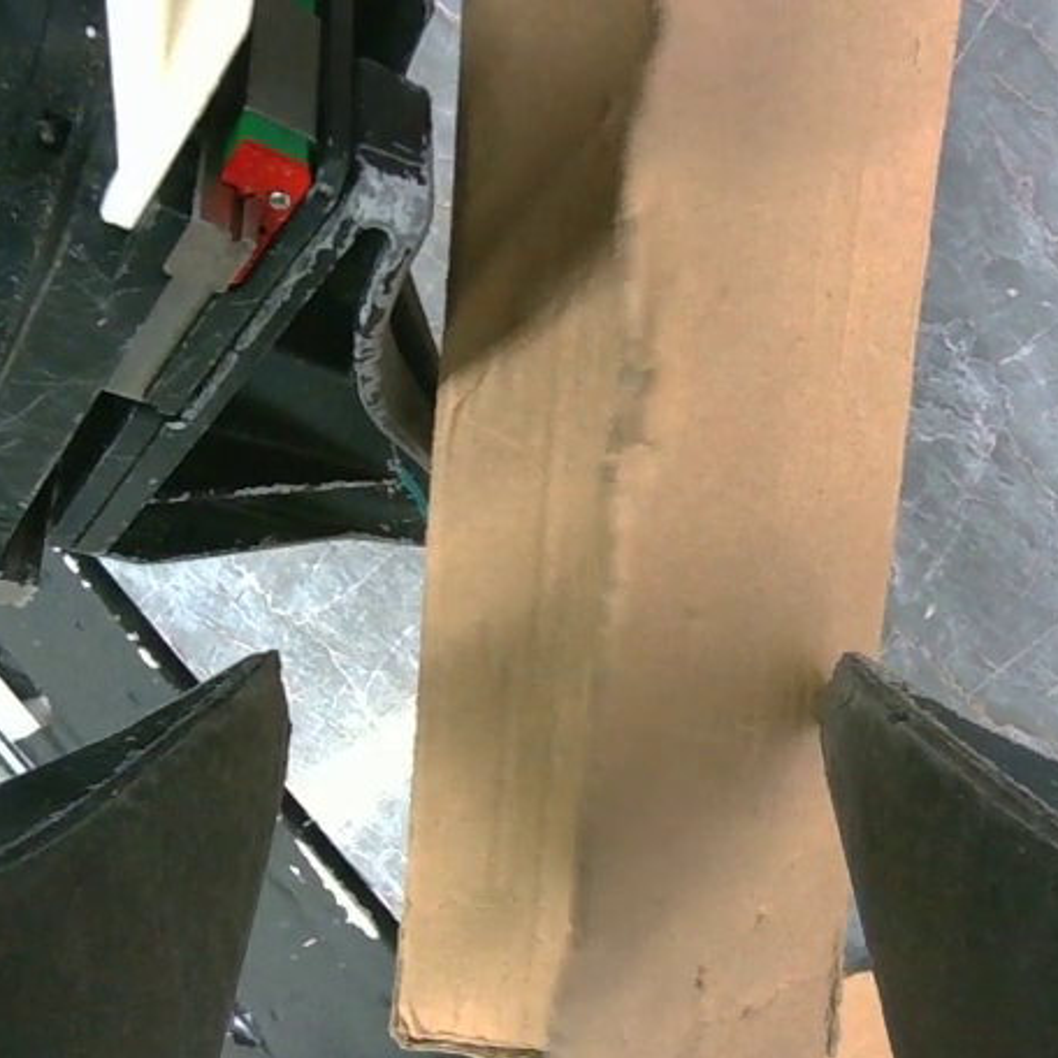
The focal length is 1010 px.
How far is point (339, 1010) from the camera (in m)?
0.364
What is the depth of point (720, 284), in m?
0.149
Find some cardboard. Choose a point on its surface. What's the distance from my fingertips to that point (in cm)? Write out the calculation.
Where the fingertips would meet: pixel (552, 673), depth ≈ 15.0 cm
Cardboard: pixel (701, 138), depth ≈ 14.7 cm
Ahead = object depth − fingertip depth = 14.7 − 15.0 = -0.3 cm
Right of the fingertips ≈ 2.2 cm
Down from the fingertips ≈ -7.9 cm
Total distance = √(ahead² + right² + down²) = √((-0.3)² + 2.2² + (-7.9)²) = 8.2 cm
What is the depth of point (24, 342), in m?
0.110
